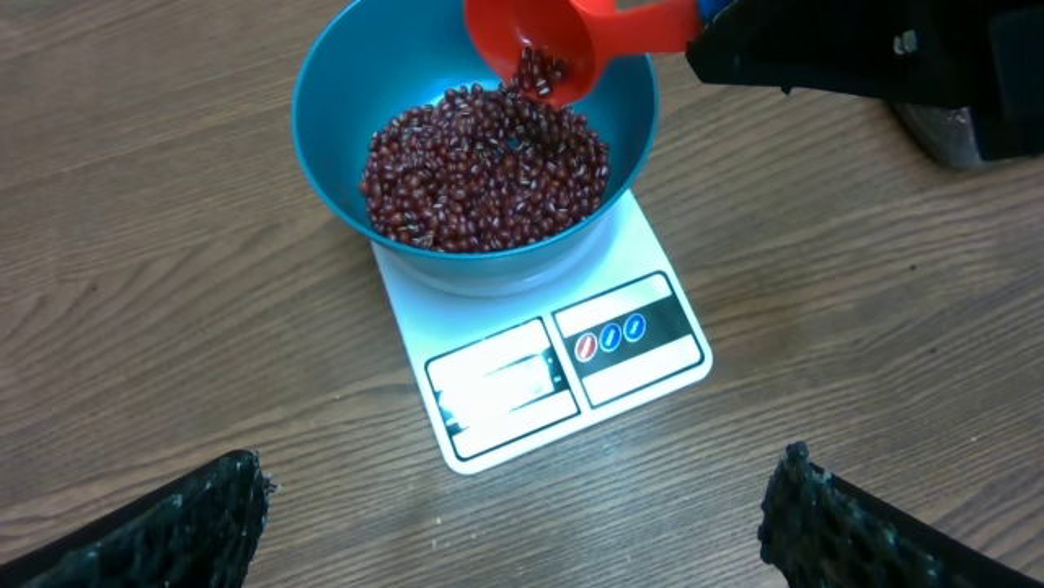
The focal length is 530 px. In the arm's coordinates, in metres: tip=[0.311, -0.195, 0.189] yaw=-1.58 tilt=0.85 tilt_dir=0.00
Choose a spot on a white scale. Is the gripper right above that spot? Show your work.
White scale: at (539, 360)
Going straight down, the gripper lands at: (526, 502)
Error right in the image ≈ 0.007 m
Error up in the image ≈ 0.071 m
Image right, in the arm's axes = (cos(yaw), sin(yaw)) = (cos(-1.58), sin(-1.58)) = (-0.009, -1.000)
Image up, in the arm's axes = (-sin(yaw), cos(yaw)) = (1.000, -0.009)
Move = error right × image right + error up × image up = 0.007 × (-0.009, -1.000) + 0.071 × (1.000, -0.009) = (0.071, -0.008) m
Target = tip + move = (0.311, -0.195) + (0.071, -0.008) = (0.382, -0.203) m
Distance to move = √(0.071² + (-0.008)²) = 0.071 m
Lined up (within 0.02 m)? 0.071 ≥ 0.02, so no
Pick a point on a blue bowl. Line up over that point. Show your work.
Blue bowl: at (393, 54)
Going straight down, the gripper lands at: (526, 502)
Error right in the image ≈ -0.073 m
Error up in the image ≈ 0.226 m
Image right, in the arm's axes = (cos(yaw), sin(yaw)) = (cos(-1.58), sin(-1.58)) = (-0.009, -1.000)
Image up, in the arm's axes = (-sin(yaw), cos(yaw)) = (1.000, -0.009)
Move = error right × image right + error up × image up = -0.073 × (-0.009, -1.000) + 0.226 × (1.000, -0.009) = (0.227, 0.071) m
Target = tip + move = (0.311, -0.195) + (0.227, 0.071) = (0.538, -0.124) m
Distance to move = √(0.227² + 0.071²) = 0.238 m
Lined up to begin with (within 0.02 m)? 0.238 ≥ 0.02, so no
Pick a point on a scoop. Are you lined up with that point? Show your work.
Scoop: at (584, 31)
Going straight down, the gripper lands at: (526, 502)
Error right in the image ≈ 0.023 m
Error up in the image ≈ 0.172 m
Image right, in the arm's axes = (cos(yaw), sin(yaw)) = (cos(-1.58), sin(-1.58)) = (-0.009, -1.000)
Image up, in the arm's axes = (-sin(yaw), cos(yaw)) = (1.000, -0.009)
Move = error right × image right + error up × image up = 0.023 × (-0.009, -1.000) + 0.172 × (1.000, -0.009) = (0.172, -0.025) m
Target = tip + move = (0.311, -0.195) + (0.172, -0.025) = (0.483, -0.220) m
Distance to move = √(0.172² + (-0.025)²) = 0.174 m
Lined up (within 0.02 m)? 0.174 ≥ 0.02, so no
